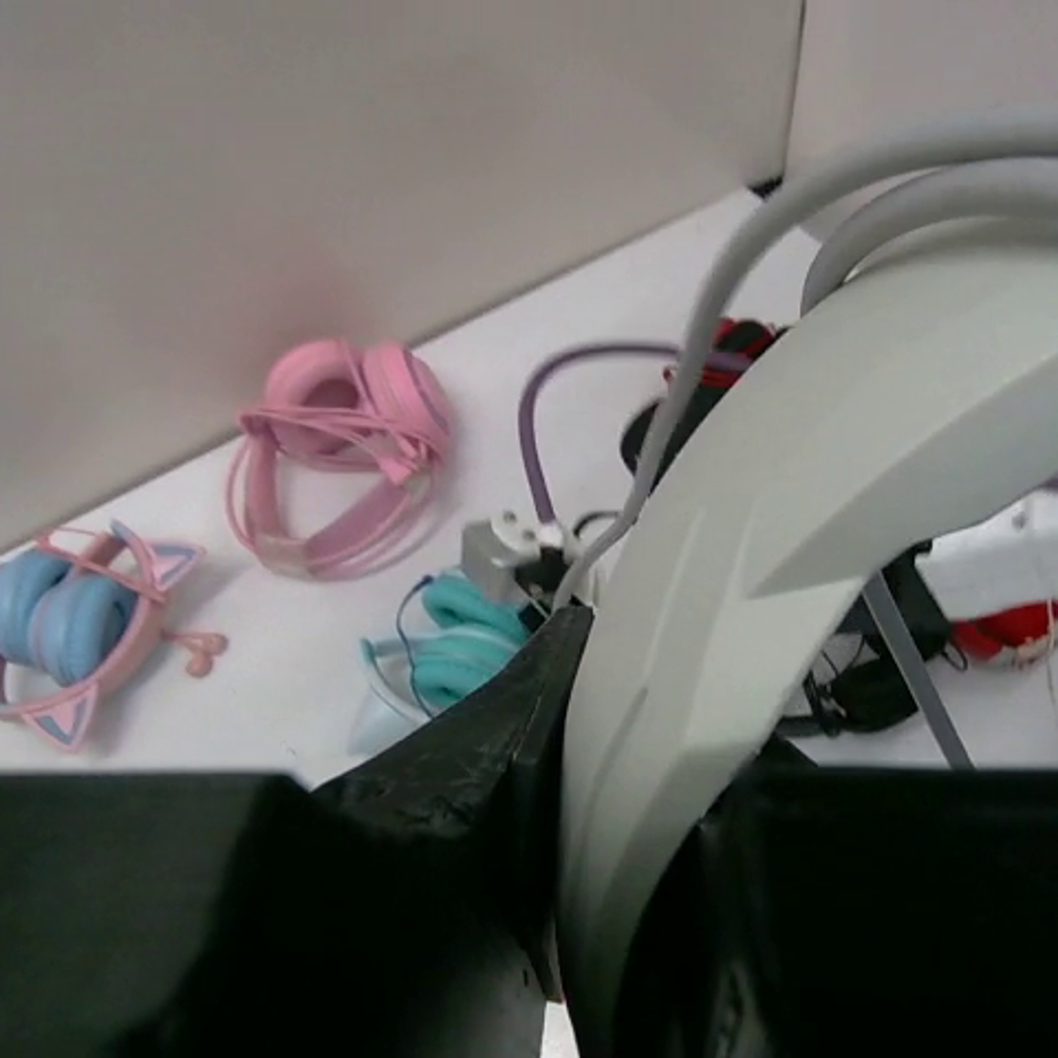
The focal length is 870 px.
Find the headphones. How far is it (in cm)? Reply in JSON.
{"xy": [342, 406], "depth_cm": 73.9}
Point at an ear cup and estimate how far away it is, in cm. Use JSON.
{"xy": [14, 585], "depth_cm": 62.9}
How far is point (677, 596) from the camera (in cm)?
7.6
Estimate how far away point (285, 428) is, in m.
0.73
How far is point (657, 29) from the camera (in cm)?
78.6
